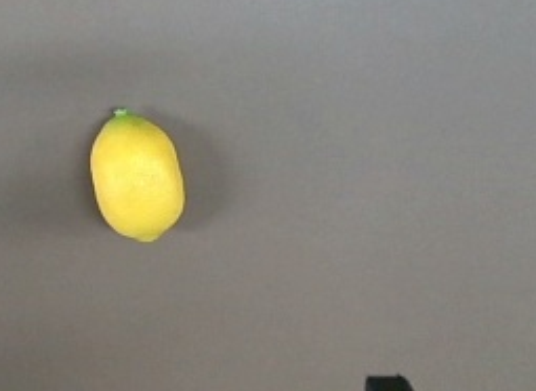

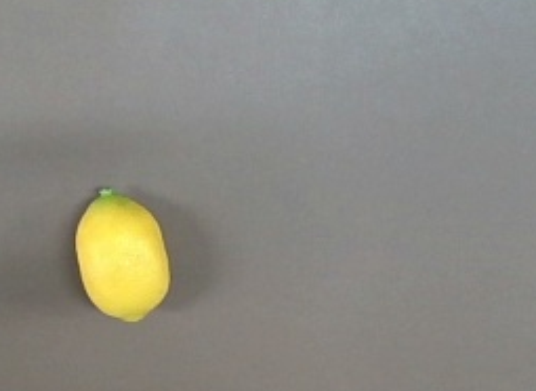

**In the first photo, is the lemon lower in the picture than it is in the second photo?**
No.

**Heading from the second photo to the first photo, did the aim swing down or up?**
Down.

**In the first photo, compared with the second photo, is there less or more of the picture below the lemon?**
More.

